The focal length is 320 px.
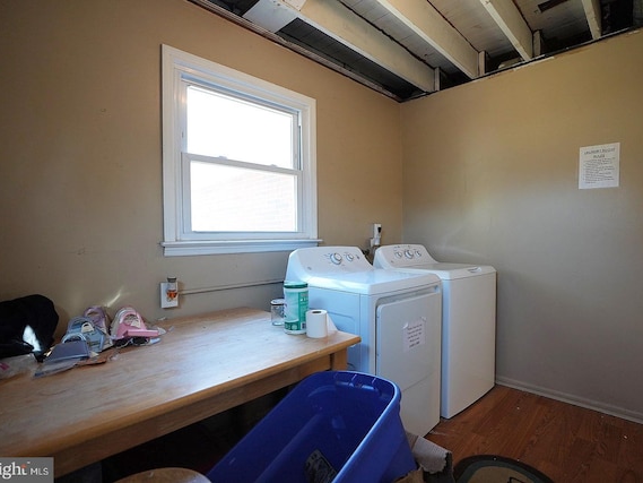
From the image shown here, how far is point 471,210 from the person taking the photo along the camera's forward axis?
8.03ft

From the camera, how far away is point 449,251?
2.58 metres

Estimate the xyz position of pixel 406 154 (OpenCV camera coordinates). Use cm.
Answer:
(77, -79, 288)

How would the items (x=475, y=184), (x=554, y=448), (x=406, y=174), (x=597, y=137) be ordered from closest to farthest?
(x=554, y=448) < (x=597, y=137) < (x=475, y=184) < (x=406, y=174)

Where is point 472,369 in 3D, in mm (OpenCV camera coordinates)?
(983, 826, 2038)

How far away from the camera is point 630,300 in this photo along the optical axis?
1.81 metres

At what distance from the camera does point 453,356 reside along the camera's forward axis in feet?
6.15

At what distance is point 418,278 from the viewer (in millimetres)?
1699

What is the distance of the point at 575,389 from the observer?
2003 mm

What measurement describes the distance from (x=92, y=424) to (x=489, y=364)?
229 centimetres

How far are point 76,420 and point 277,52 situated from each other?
2014mm

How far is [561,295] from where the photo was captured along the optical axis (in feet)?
6.74

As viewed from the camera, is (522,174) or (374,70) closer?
(522,174)

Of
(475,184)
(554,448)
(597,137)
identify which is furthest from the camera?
(475,184)

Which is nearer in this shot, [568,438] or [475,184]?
[568,438]

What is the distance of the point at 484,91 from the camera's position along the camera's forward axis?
236 cm

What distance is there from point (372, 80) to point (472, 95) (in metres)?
0.86

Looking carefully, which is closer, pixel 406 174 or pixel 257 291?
pixel 257 291

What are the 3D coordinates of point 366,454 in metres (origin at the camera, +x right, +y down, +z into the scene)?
(0.11, 0.52, 0.78)

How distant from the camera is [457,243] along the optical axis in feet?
8.31

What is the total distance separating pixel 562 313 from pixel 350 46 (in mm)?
2209

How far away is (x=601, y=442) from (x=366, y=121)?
2511mm

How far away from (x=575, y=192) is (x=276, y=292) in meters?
2.01
